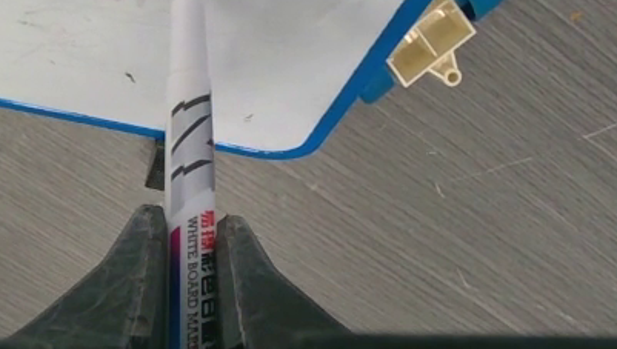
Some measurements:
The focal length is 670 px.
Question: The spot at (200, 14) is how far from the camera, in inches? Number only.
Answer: 5.9

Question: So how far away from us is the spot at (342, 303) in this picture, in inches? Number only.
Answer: 12.7

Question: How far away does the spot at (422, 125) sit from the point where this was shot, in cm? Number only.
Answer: 29.9

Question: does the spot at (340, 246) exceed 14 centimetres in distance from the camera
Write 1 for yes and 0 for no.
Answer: 1

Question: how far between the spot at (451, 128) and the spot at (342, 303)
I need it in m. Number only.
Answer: 0.096

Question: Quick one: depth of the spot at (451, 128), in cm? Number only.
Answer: 30.2

